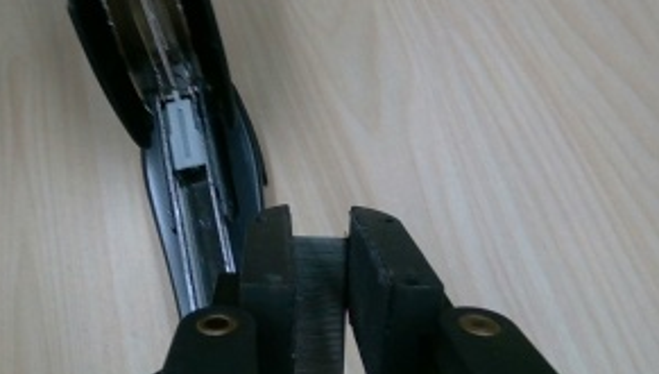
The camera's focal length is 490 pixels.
Depth-wise, which is further back, pixel <143, 282> or pixel <379, 277>? pixel <143, 282>
Work out how far pixel <406, 153> is from the camera's viewpoint. Measure in mm. Just the number. 233
What's the distance to pixel <229, 320> from the camera position? Measure in mm. Just the number. 67
